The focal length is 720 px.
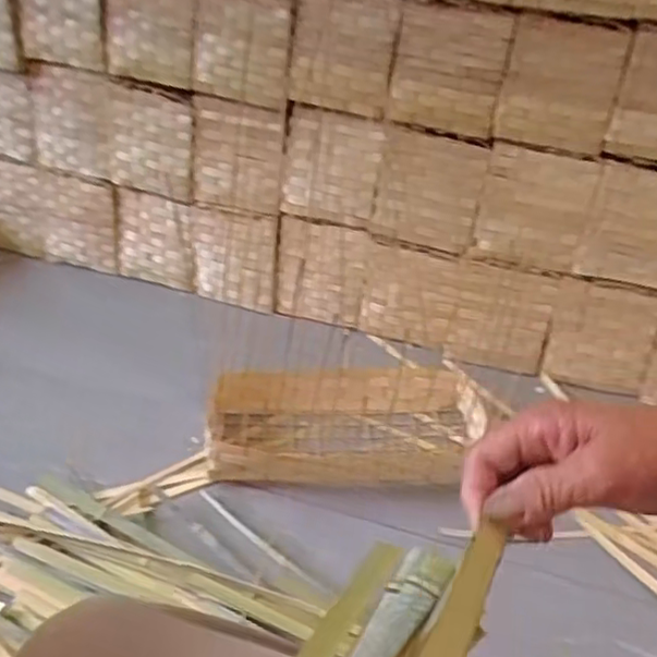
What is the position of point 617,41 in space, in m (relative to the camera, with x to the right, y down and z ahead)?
(0.450, -0.447, 1.128)

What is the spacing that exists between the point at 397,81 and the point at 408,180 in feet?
0.583

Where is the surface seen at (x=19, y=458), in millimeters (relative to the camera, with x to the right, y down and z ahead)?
(-464, 194, 1079)

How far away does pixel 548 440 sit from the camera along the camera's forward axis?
0.378m

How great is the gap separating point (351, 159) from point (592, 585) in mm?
848

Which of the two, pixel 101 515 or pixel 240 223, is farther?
pixel 240 223

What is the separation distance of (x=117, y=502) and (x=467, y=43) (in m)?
0.939

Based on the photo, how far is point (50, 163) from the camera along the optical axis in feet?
5.377

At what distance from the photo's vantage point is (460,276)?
1.360 m

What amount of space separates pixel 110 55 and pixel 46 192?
1.159 feet

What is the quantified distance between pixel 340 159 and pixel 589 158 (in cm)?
45.4

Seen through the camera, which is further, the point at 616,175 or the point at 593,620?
the point at 616,175

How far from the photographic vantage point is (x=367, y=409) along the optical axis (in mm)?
1234

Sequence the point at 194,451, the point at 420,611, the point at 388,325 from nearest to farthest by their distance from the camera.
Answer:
1. the point at 420,611
2. the point at 194,451
3. the point at 388,325

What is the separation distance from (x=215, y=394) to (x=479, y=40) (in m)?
0.759

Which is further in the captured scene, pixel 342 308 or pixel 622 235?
pixel 342 308

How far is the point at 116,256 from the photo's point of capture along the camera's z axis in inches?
65.25

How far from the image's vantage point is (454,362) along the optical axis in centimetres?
140.9

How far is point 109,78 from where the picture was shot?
60.58 inches

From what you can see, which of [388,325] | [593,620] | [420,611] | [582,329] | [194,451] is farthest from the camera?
[388,325]

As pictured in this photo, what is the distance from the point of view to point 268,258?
1.482 m

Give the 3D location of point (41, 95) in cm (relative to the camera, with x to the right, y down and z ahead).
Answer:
(-63.3, -51.5, 159.1)

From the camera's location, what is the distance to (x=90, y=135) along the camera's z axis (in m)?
1.570
